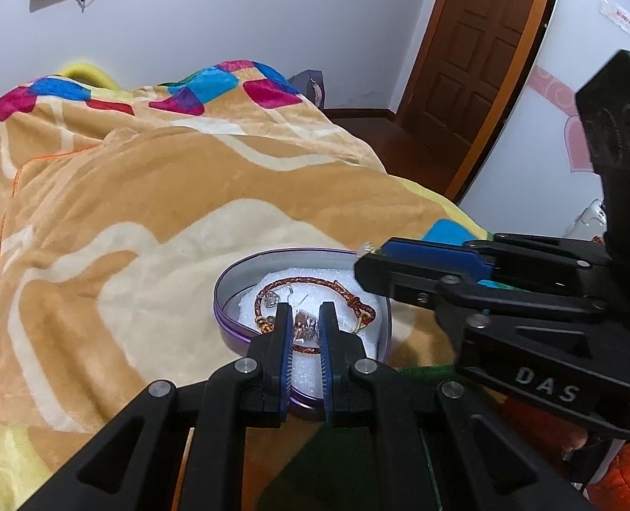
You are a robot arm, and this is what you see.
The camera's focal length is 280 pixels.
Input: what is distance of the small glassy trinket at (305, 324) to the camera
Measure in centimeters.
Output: 13.9 cm
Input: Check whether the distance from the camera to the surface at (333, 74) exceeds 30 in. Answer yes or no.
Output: Yes
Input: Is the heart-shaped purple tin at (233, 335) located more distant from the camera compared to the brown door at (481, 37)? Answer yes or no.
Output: No
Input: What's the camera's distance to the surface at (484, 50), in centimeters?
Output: 113.5 cm
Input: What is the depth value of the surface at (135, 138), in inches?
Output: 8.6 in
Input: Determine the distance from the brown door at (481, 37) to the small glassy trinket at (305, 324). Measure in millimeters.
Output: 1959 mm
